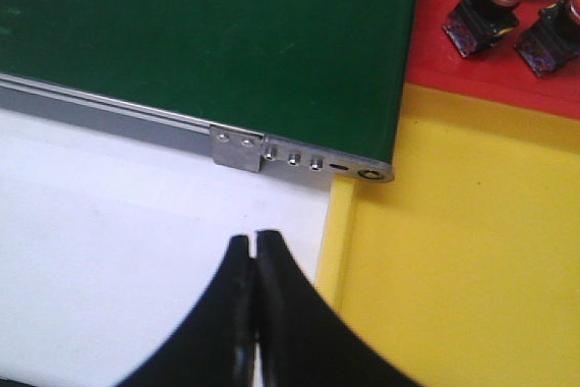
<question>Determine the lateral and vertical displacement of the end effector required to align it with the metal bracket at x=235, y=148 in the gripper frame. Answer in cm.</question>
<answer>The alignment correction needed for the metal bracket at x=235, y=148 in the gripper frame is 1.4 centimeters to the left and 4.8 centimeters down.</answer>
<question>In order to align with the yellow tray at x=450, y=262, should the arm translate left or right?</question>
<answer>I'd say right.</answer>
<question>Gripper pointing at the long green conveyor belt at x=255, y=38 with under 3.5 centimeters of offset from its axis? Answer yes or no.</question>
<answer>yes</answer>
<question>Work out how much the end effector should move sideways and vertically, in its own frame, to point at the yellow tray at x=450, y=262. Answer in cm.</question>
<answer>The alignment correction needed for the yellow tray at x=450, y=262 in the end effector's frame is 12.9 centimeters to the right and 12.7 centimeters down.</answer>
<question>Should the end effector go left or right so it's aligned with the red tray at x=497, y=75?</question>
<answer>Right.</answer>
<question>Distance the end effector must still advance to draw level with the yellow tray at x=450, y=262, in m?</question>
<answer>Estimated 0.191 meters.</answer>
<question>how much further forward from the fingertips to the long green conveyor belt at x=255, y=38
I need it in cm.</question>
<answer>The long green conveyor belt at x=255, y=38 is 22.4 centimeters ahead.</answer>
